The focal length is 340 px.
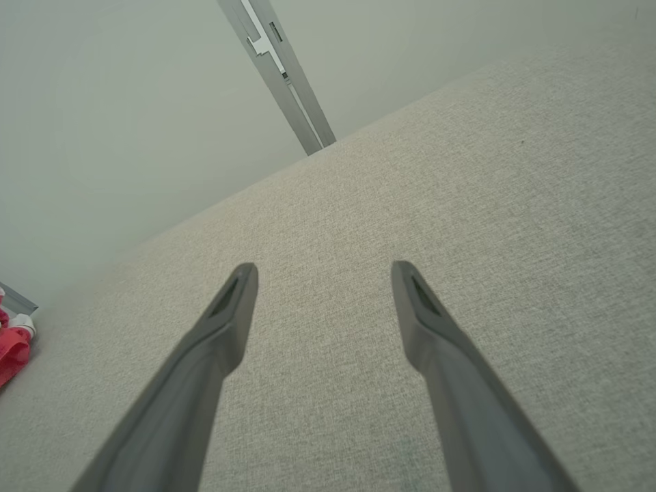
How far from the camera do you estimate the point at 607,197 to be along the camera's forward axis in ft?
0.677

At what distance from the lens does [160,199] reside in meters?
0.808

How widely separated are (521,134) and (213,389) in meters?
0.301

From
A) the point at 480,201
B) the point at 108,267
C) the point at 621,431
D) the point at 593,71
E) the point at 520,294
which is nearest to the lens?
the point at 621,431

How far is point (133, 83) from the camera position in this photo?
0.645 metres

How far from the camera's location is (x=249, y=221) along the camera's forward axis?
0.386 m

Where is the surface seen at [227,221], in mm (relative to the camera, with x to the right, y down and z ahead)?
(-126, -30, 414)

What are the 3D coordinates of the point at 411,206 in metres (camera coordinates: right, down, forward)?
(0.067, -0.032, 0.274)

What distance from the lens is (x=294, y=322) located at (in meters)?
0.243

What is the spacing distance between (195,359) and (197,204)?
0.822 m

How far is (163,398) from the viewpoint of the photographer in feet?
0.204

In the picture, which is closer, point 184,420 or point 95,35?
point 184,420

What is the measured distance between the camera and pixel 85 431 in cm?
26.7

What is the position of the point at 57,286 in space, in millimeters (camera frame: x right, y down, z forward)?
(-800, 121, 943)

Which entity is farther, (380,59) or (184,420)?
(380,59)

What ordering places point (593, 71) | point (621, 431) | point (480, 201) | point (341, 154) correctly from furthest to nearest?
1. point (341, 154)
2. point (593, 71)
3. point (480, 201)
4. point (621, 431)

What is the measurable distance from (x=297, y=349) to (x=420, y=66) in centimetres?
65.6

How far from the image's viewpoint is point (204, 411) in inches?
2.65

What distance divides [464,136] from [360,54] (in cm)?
44.5

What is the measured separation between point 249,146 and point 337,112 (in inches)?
8.16

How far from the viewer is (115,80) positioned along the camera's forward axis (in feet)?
2.095

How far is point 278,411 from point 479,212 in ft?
0.618
